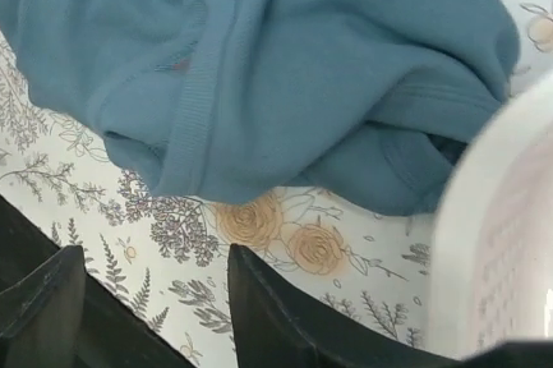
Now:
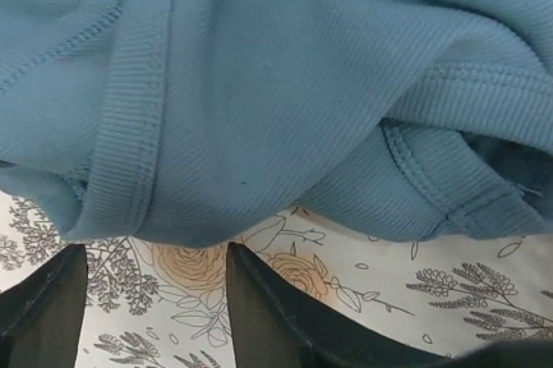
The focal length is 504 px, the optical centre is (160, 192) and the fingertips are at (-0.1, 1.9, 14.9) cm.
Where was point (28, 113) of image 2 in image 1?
[134, 103]
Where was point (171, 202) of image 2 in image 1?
[218, 166]
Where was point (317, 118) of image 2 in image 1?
[319, 116]
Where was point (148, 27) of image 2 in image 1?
[212, 52]
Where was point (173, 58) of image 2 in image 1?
[225, 72]
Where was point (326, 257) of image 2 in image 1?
[342, 229]
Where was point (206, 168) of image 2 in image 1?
[241, 145]
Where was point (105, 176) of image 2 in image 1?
[178, 147]
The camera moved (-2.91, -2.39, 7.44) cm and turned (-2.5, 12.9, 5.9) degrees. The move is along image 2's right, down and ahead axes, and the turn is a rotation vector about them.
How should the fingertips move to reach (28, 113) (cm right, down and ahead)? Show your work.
Same point in image 1: (134, 103)
Lens distortion: small
With the camera's turn undone = (134, 103) rotated by (2.5, -12.9, -5.9) degrees = (5, 85)
Shift in y = 85 − 113 = -28 px
Pixels from centre = 85 − 192 = -107 px
Depth = (focal length × move down − pixels from centre × move ahead) ÷ shift = (504 × (-2.39) − (-107) × 7.44) ÷ (-28) = (-1204.56 − (-796.08)) ÷ (-28) = -408.48 ÷ (-28) = 14.6 cm
Right of the camera = (x − centre x) × depth ÷ focal length = (28 − 160) × 14.6 ÷ 504 = -3.8 cm
Down from the camera = (y − centre y) × depth ÷ focal length = (113 − 192) × 14.6 ÷ 504 = -2.3 cm
Offset = (right, down, depth) − fingertips = (-3.8, -2.3, 14.6) − (-0.1, 1.9, 14.9) = (-3.7, -4.2, -0.3) cm
Would closing now pinch that exact spot? no
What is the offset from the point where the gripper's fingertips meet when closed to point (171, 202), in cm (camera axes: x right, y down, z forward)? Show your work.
Same point in image 1: (218, 166)
Lens distortion: small
With the camera's turn undone = (218, 166) rotated by (2.5, -12.9, -5.9) degrees = (100, 144)
Shift in x = 100 − 171 = -71 px
Pixels from centre = 100 − 160 = -60 px
Depth = (focal length × move right − pixels from centre × move ahead) ÷ shift = (504 × (-2.91) − (-60) × 7.44) ÷ (-71) = (-1466.64 − (-446.4)) ÷ (-71) = -1020.24 ÷ (-71) = 14.4 cm
Right of the camera = (x − centre x) × depth ÷ focal length = (171 − 160) × 14.4 ÷ 504 = 0.3 cm
Down from the camera = (y − centre y) × depth ÷ focal length = (202 − 192) × 14.4 ÷ 504 = 0.3 cm
Offset = (right, down, depth) − fingertips = (0.3, 0.3, 14.4) − (-0.1, 1.9, 14.9) = (0.4, -1.6, -0.5) cm
Would closing now pinch that exact spot? maybe
